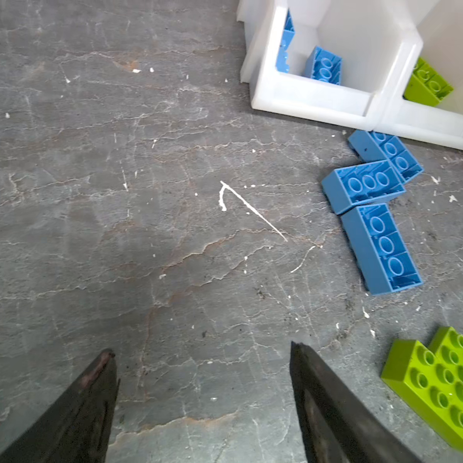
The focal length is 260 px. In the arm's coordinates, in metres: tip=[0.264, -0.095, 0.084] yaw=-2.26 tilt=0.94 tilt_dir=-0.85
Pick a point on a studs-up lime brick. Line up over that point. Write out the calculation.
Studs-up lime brick: pixel (443, 380)
Spot straight below the gripper: (178, 364)
Gap right in the picture ≈ 0.172 m
Gap up in the picture ≈ -0.011 m
Picture right, in the arm's axes = (cos(yaw), sin(yaw)) = (cos(-2.26), sin(-2.26)) = (-0.636, -0.772)
Picture up, in the arm's axes = (-sin(yaw), cos(yaw)) = (0.772, -0.636)
Move = gap right · picture right + gap up · picture up = 0.172 · (-0.636, -0.772) + (-0.011) · (0.772, -0.636) = (-0.118, -0.126) m
Goal = tip + move = (0.264, -0.095) + (-0.118, -0.126) = (0.146, -0.221) m
Length of the move = √((-0.118)² + (-0.126)²) = 0.173 m
Lined up already (within 0.02 m)? 0.173 ≥ 0.02, so no
